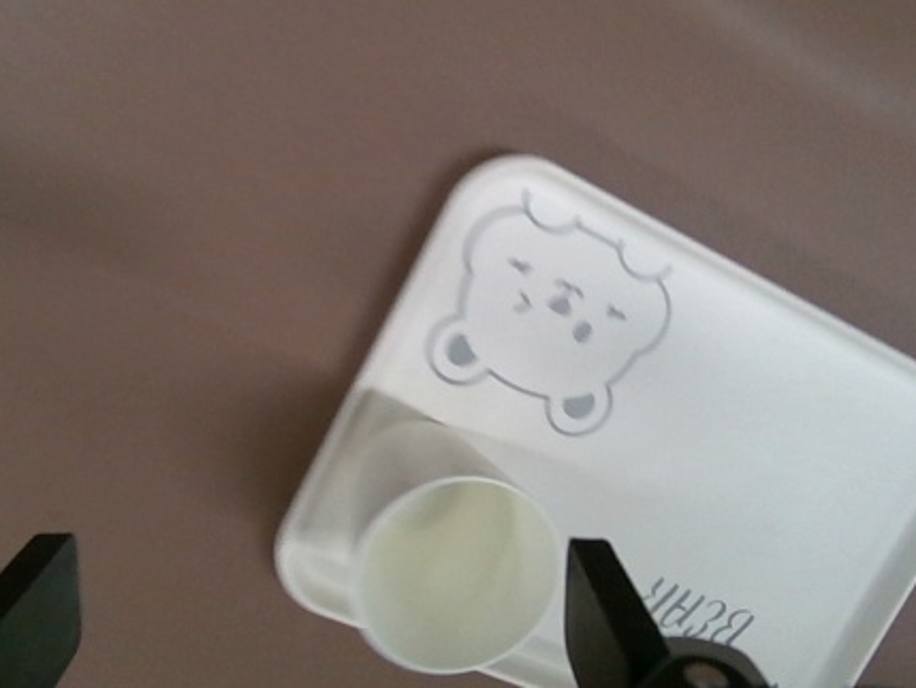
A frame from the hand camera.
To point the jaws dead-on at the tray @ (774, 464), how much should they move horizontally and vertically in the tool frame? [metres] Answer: Right: 0.201m, down: 0.051m
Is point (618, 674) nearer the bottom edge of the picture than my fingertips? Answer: Yes
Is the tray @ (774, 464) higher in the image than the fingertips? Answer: Yes
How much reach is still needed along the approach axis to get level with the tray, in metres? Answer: 0.226m
